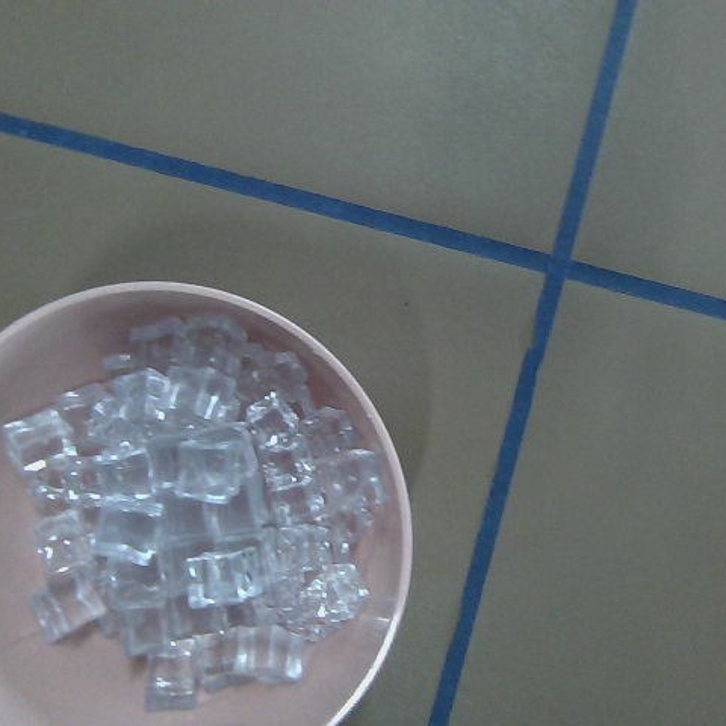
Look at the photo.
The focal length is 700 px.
Any idea how wide the ice seen at <70, 604> is?
A: 0.5 centimetres
B: 1.6 centimetres
C: 0.9 centimetres
D: 2.8 centimetres
D

I'd like the distance from the camera to the ice seen at <70, 604>.
A: 23.1 centimetres
B: 32.7 centimetres
C: 46.4 centimetres
B

